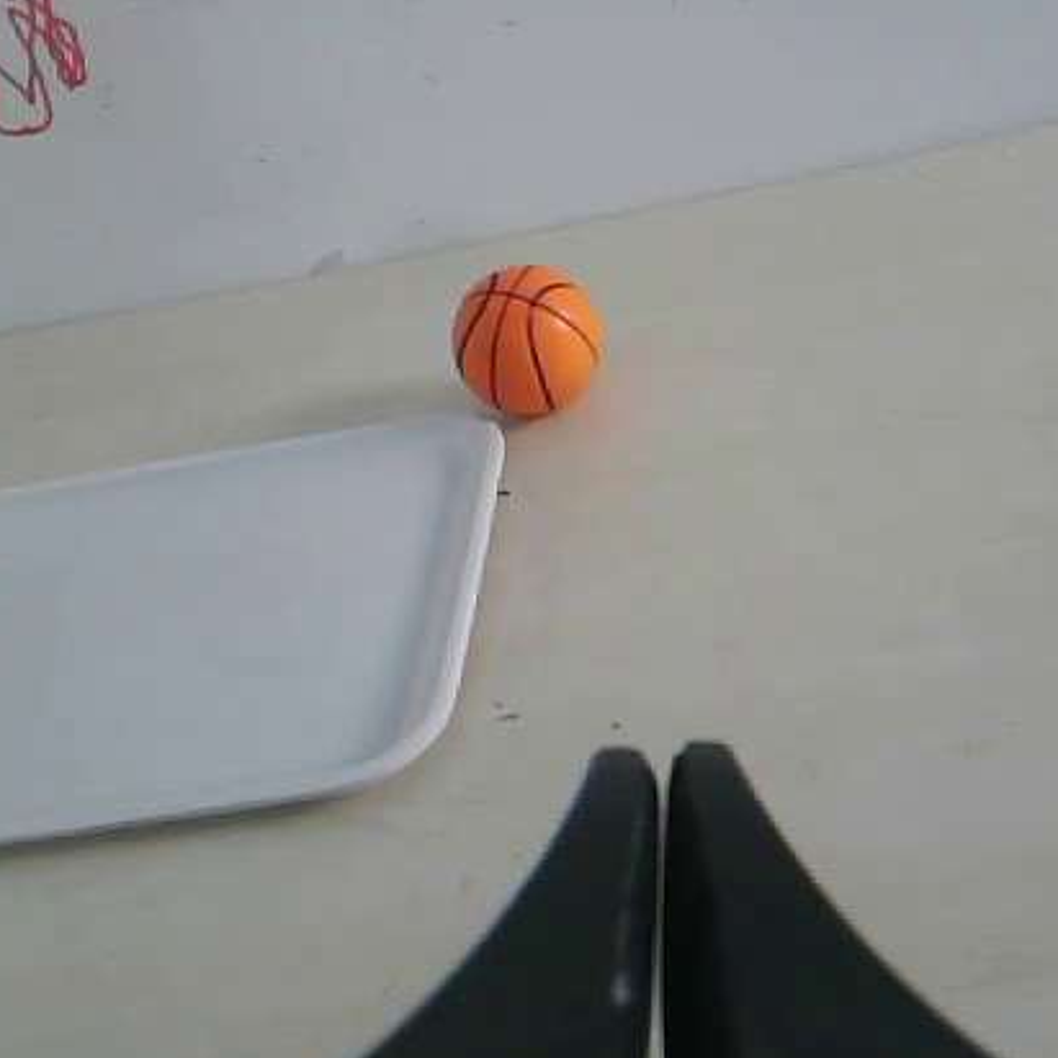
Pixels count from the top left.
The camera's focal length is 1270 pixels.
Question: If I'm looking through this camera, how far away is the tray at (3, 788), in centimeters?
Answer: 40.6 cm

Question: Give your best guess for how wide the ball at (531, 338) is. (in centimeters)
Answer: 6.0 cm

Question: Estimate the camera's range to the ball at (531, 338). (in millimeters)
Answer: 499 mm

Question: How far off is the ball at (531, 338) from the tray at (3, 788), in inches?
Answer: 9.4 in

